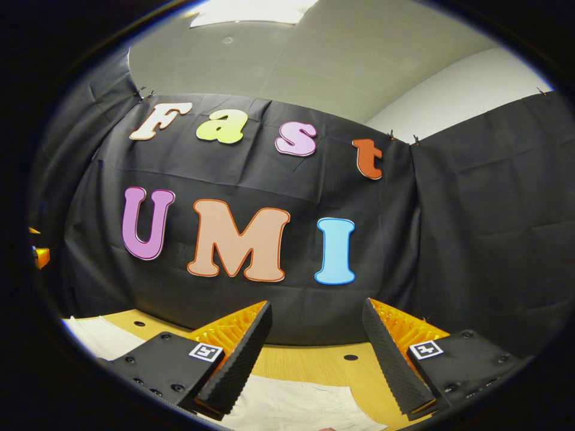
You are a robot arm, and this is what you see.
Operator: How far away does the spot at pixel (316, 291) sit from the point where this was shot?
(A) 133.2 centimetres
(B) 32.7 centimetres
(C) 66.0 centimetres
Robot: C
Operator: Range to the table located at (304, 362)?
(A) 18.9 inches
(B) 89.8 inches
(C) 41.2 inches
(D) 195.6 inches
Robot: A
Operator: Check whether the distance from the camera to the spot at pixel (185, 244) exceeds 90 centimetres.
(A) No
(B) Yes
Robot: A
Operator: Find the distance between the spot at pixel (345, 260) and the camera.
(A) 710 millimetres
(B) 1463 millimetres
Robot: A
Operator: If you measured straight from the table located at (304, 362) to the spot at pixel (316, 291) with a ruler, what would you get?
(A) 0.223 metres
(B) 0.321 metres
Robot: B
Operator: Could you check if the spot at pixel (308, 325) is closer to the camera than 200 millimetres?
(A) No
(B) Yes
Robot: A
